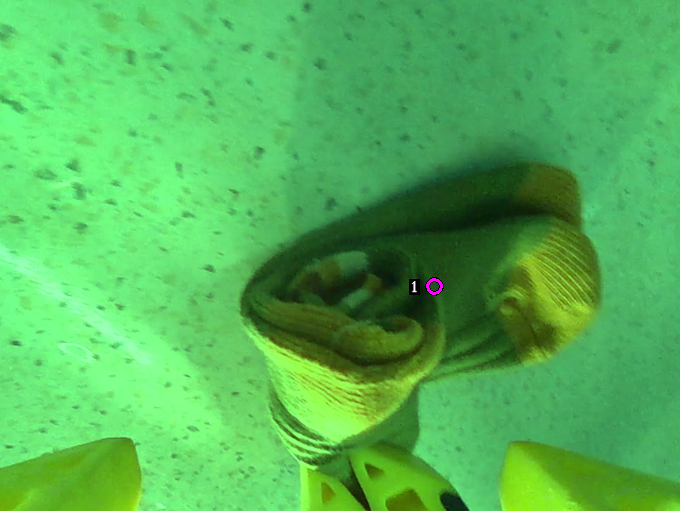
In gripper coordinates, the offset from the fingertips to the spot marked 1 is 0.036 m right, 0.007 m up and 0.066 m forward.
